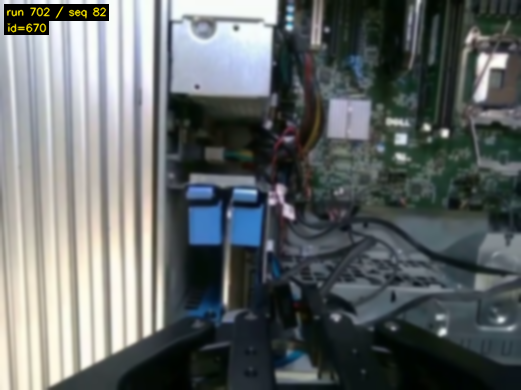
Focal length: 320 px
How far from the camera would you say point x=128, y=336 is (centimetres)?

38.8

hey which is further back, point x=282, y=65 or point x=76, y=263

point x=76, y=263

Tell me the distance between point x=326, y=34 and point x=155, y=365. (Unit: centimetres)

34.3

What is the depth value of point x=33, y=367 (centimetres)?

39.1

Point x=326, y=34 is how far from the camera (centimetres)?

33.3

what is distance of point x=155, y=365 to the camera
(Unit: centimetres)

8.5

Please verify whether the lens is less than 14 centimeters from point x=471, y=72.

no

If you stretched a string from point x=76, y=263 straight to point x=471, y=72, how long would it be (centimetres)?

49.4

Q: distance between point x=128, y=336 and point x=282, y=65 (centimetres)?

35.5

